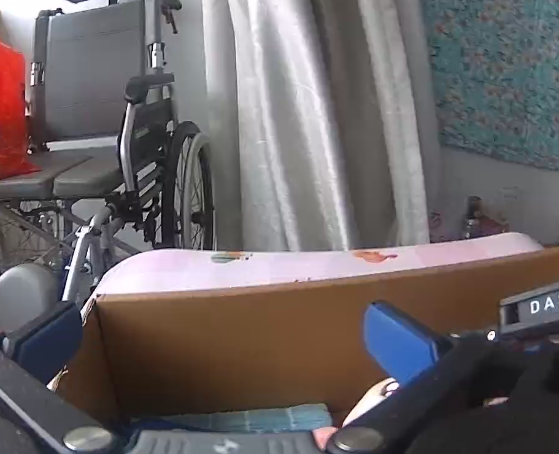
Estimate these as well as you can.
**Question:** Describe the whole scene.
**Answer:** An open cardboard box with cloth inside sits in front of the camera, with dark gripper parts and blue pads at the edges. Behind it is a pale surface with coloured patterns. A wheelchair stands at the left, and a curtain and a patterned blue-green hanging are in the background.

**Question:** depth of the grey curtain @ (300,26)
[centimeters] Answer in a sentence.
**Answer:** Looking through the camera, the grey curtain @ (300,26) is about 77.0 cm away.

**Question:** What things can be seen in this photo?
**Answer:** A wheelchair, a curtain, a patterned hanging, a cardboard box, some cloth, a red bag and parts of a gripper are in view.

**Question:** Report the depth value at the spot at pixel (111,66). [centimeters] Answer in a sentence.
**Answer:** The spot at pixel (111,66) lies at roughly 126.6 cm from the camera.

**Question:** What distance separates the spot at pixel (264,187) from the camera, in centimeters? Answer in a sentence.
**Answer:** The distance between the lens and the spot at pixel (264,187) is 97.9 cm.

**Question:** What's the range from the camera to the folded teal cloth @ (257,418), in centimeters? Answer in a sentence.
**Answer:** The distance between the lens and the folded teal cloth @ (257,418) is 31.2 cm.

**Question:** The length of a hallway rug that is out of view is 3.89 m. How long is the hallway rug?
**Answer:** The hallway rug is 3.89 m long.

